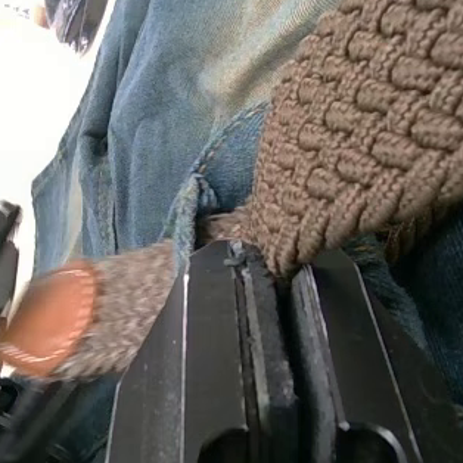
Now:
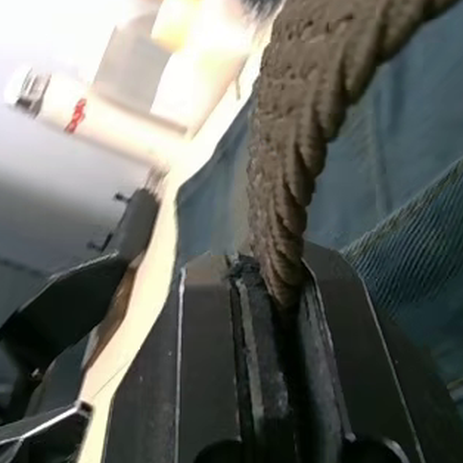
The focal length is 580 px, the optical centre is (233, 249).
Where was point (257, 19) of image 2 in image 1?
[79, 58]
